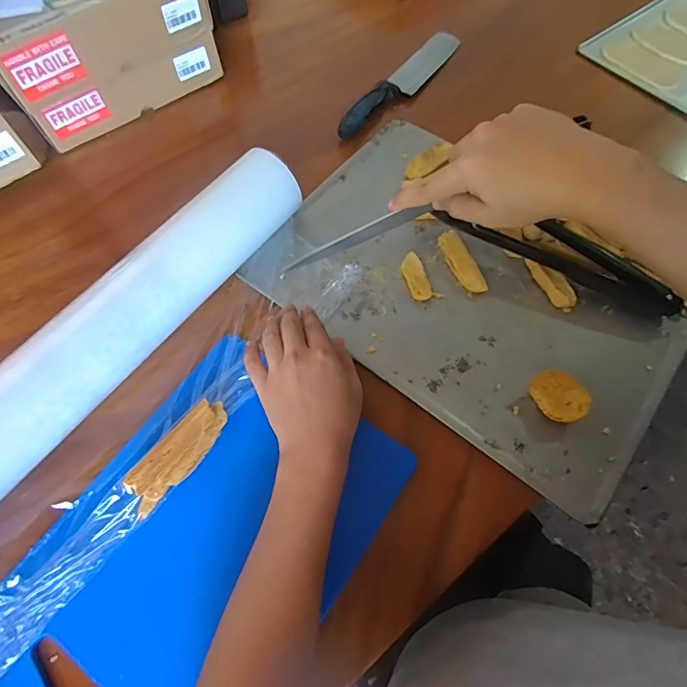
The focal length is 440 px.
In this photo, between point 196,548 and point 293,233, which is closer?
point 196,548

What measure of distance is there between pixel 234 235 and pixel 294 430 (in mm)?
222

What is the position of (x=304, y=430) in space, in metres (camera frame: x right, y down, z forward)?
(-0.031, 0.070, 0.355)

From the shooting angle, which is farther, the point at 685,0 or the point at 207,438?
the point at 685,0

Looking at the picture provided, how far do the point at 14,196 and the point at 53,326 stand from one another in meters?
0.28

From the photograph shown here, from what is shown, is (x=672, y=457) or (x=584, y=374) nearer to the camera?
(x=584, y=374)

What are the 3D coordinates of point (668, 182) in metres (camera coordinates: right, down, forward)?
(0.207, -0.103, 0.280)

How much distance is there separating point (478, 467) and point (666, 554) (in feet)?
3.22

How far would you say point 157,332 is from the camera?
42.6cm

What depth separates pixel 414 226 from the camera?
21.22 inches

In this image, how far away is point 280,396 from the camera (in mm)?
377

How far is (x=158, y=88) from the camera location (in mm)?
613

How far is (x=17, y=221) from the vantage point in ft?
1.77

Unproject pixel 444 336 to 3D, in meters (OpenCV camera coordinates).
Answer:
(0.109, -0.008, 0.471)

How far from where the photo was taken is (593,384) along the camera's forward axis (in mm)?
448

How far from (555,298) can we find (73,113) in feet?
2.10

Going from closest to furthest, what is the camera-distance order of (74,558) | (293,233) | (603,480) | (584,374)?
(74,558) → (603,480) → (584,374) → (293,233)

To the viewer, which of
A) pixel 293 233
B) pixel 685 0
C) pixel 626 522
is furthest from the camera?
pixel 626 522

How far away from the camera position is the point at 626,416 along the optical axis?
0.43 metres

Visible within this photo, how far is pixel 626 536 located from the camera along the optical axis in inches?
41.75

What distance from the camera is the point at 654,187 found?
0.28 metres

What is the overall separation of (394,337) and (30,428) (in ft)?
1.12

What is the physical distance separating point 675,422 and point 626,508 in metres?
0.29
